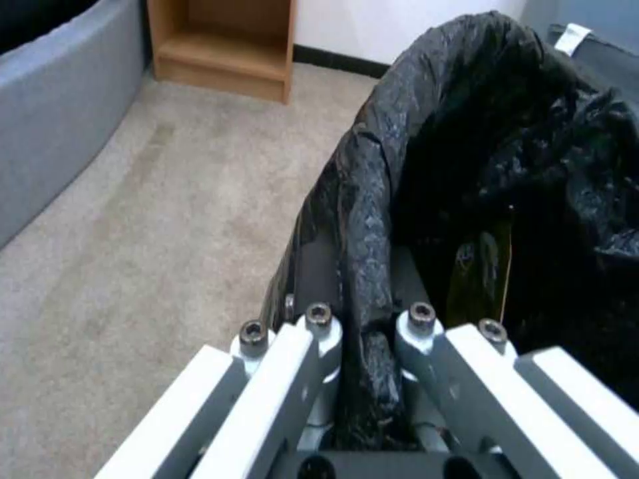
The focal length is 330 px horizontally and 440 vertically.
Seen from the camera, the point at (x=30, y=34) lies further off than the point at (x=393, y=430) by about 481 mm.
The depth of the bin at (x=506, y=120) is 172 mm.
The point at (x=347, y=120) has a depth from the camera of 1025 mm.
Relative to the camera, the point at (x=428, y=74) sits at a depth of 131 mm.
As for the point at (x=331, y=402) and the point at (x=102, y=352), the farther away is the point at (x=102, y=352).
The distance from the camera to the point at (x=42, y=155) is 562 mm.
